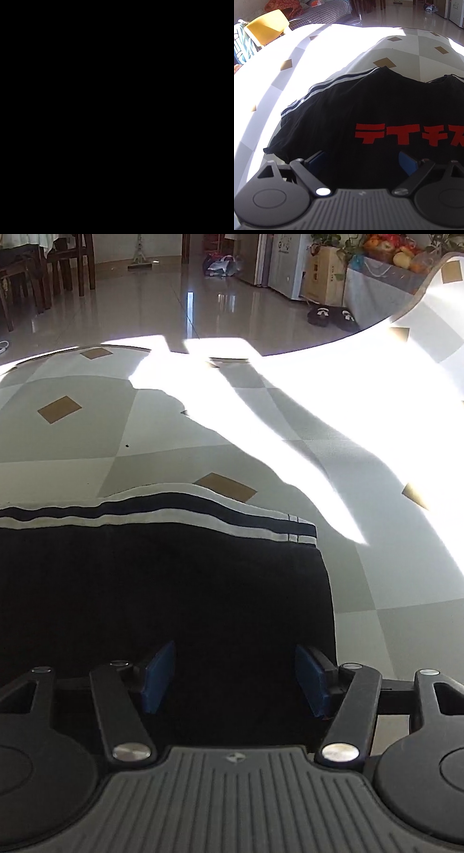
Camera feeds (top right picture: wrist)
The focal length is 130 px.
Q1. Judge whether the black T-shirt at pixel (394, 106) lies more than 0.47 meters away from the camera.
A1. no

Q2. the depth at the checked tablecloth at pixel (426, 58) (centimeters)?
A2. approx. 29.9 centimeters

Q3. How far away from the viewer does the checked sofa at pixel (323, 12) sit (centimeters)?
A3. approx. 99.2 centimeters

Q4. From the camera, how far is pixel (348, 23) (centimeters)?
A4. approx. 143.6 centimeters

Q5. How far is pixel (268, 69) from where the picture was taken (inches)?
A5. approx. 15.0 inches

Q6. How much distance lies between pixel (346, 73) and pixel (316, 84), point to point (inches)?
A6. approx. 3.2 inches

